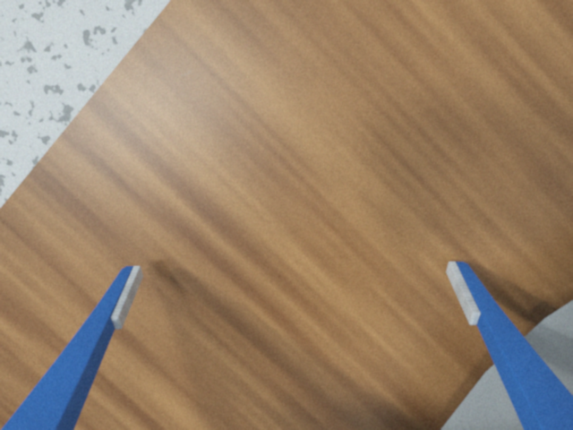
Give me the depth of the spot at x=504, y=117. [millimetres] 112mm
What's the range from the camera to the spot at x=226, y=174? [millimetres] 121mm
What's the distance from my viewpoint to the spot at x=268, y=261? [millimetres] 125mm
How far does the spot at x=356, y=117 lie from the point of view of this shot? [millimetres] 115mm
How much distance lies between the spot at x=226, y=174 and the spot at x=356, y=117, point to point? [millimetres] 39mm
